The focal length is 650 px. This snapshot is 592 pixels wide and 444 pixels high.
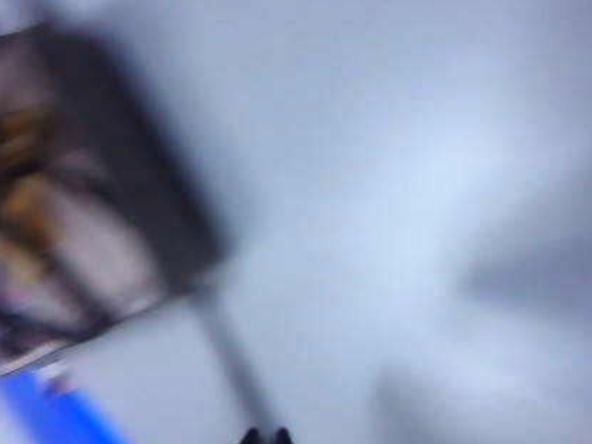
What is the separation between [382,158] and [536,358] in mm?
39

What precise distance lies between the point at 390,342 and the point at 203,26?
68mm

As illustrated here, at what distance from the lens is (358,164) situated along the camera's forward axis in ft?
0.36

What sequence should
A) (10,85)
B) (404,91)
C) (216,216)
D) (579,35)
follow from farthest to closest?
(216,216)
(10,85)
(404,91)
(579,35)

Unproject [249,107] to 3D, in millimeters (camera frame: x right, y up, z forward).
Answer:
(-9, 22, 121)

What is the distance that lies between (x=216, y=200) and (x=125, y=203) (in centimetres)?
1.9

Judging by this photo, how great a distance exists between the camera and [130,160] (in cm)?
13.6

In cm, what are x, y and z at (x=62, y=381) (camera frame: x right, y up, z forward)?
(-8.8, -6.0, 25.8)

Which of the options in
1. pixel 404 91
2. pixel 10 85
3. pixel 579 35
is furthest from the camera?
pixel 10 85

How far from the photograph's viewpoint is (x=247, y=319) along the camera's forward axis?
152mm

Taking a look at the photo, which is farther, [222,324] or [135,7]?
[222,324]

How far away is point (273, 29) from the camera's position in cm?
10.9

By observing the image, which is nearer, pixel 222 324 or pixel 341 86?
pixel 341 86

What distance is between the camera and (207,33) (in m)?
0.12

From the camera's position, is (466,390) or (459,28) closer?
(459,28)

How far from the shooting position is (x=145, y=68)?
13.8 cm

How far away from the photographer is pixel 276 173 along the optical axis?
0.12 metres

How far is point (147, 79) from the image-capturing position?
139 millimetres

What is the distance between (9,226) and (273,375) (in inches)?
2.62

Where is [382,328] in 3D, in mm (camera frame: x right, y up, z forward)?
(16, -20, 122)

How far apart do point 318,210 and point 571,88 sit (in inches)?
2.08

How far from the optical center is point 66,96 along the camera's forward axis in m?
0.12

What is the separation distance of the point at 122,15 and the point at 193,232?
0.05 meters
